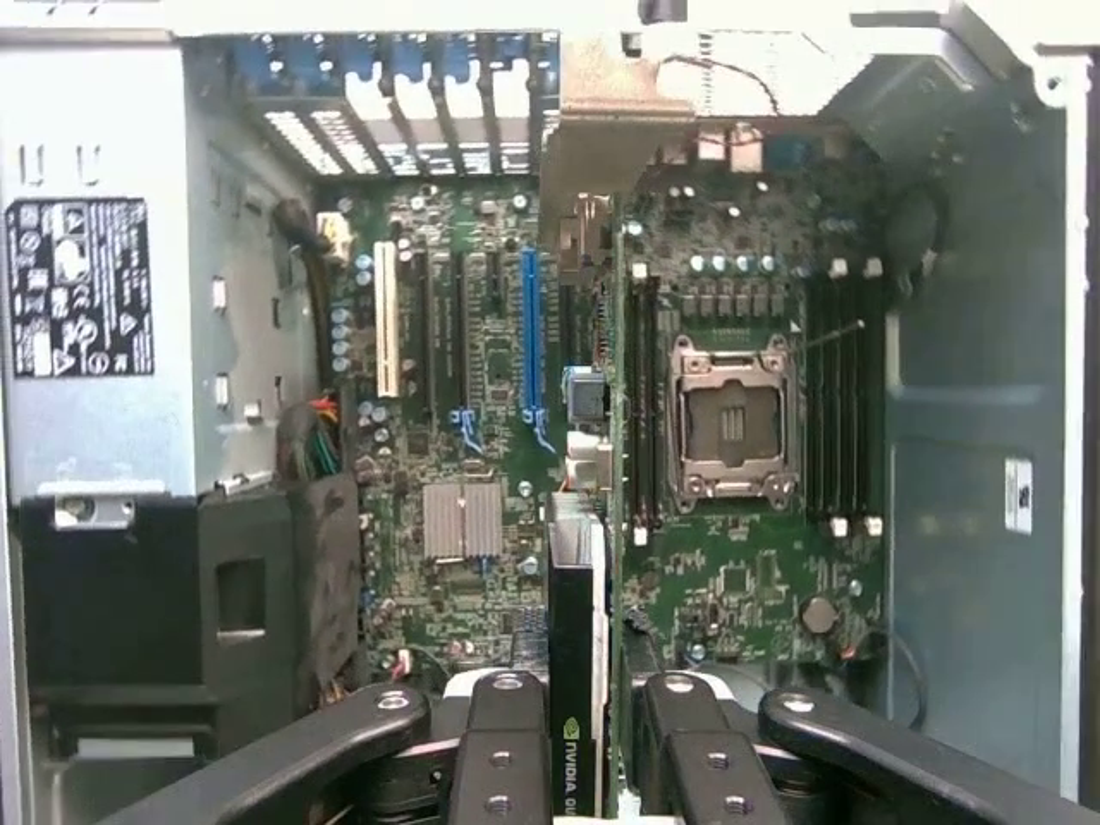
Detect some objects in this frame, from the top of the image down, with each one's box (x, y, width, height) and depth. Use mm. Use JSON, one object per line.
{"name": "green computer motherboard", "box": [332, 138, 551, 532], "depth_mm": 389}
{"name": "white expansion slot", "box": [373, 242, 27, 155], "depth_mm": 377}
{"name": "blue expansion slot", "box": [521, 248, 36, 206], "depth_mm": 382}
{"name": "black memory slot", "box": [412, 251, 25, 168], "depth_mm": 385}
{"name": "black memory slot", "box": [450, 251, 19, 156], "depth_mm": 385}
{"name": "black memory slot", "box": [486, 251, 19, 64], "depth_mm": 384}
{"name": "black memory slot", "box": [645, 277, 17, 254], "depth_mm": 391}
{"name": "black memory slot", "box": [804, 278, 23, 238], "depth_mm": 395}
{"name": "black memory slot", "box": [858, 278, 27, 236], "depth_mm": 397}
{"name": "black memory slot", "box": [834, 278, 17, 238], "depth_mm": 394}
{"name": "black memory slot", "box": [827, 280, 19, 234], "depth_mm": 396}
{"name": "black memory slot", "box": [847, 280, 18, 236], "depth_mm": 395}
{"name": "black memory slot", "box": [811, 280, 24, 236], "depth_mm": 393}
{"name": "black memory slot", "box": [626, 285, 20, 241], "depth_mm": 392}
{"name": "black memory slot", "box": [559, 285, 19, 81], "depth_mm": 386}

